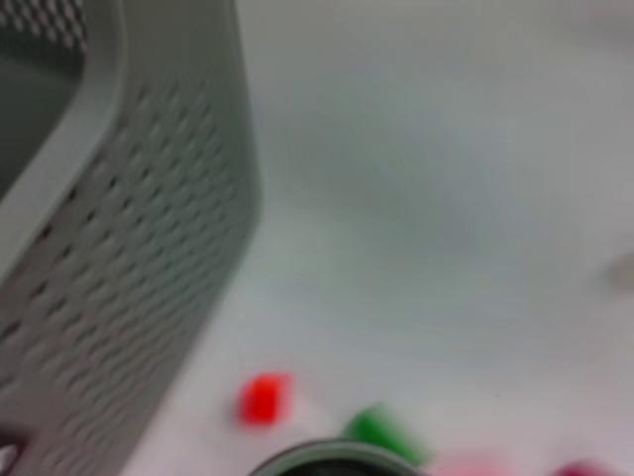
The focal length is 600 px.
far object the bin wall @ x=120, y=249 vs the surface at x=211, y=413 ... the surface at x=211, y=413
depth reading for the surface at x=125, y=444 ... 243 millimeters
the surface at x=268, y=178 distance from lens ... 323 millimeters
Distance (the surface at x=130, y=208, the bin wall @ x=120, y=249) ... 13 millimeters
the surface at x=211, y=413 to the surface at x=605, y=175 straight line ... 233 millimeters
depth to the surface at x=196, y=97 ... 189 millimeters
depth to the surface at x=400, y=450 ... 263 millimeters
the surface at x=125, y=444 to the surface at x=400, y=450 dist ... 115 millimeters
